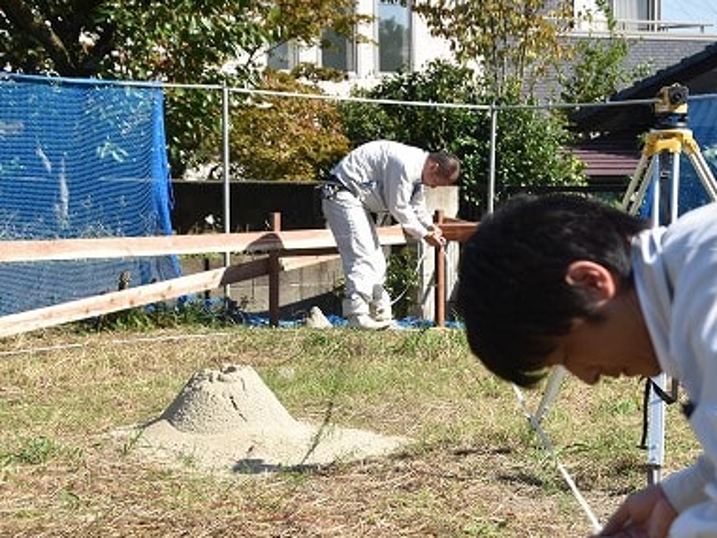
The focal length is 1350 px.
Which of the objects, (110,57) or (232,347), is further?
(110,57)

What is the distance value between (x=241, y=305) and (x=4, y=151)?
2.63m

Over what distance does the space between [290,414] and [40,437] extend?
4.93 ft

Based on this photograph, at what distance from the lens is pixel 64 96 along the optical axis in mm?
11083

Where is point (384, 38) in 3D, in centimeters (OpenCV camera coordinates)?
(42, -364, 2140)

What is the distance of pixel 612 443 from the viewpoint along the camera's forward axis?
6.49 meters

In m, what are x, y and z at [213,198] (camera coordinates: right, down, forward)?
(-1.40, -0.68, 13.25)

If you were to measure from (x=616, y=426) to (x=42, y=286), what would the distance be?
546 centimetres

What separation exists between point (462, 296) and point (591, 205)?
0.81ft

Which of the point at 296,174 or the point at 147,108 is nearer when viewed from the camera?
the point at 147,108

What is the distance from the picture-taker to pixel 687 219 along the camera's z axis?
1.94 metres

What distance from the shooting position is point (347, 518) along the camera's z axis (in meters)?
5.19

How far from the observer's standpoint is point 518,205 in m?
2.06

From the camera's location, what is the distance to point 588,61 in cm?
2007

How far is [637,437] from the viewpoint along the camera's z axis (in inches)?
263

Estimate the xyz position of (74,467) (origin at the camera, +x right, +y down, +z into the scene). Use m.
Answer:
(-1.26, 0.89, 6.11)

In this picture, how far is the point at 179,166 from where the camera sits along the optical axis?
1369cm

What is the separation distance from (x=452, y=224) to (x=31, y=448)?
5.77m

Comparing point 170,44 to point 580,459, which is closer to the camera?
point 580,459

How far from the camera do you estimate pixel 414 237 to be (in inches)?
444

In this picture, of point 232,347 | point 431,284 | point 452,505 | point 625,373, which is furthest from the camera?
point 431,284

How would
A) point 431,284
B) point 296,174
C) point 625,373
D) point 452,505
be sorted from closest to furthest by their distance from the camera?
point 625,373, point 452,505, point 431,284, point 296,174

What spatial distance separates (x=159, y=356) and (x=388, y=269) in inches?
136
